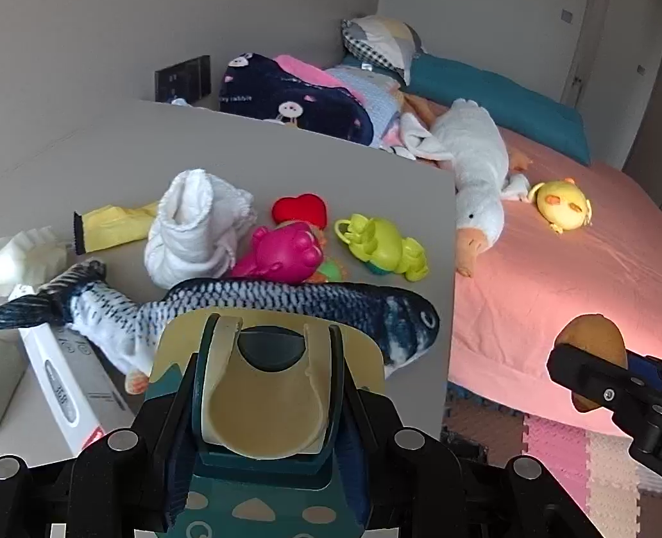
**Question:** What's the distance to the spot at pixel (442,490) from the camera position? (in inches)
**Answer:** Roughly 2.5 in

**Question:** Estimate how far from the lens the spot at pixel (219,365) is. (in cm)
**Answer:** Roughly 8.7 cm

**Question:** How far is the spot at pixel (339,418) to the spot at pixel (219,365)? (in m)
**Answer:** Roughly 0.032 m

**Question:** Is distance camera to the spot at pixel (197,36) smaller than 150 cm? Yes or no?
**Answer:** Yes

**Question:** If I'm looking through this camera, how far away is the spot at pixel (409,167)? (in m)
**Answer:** Roughly 0.485 m

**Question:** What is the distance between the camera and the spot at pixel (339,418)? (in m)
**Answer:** Roughly 0.092 m

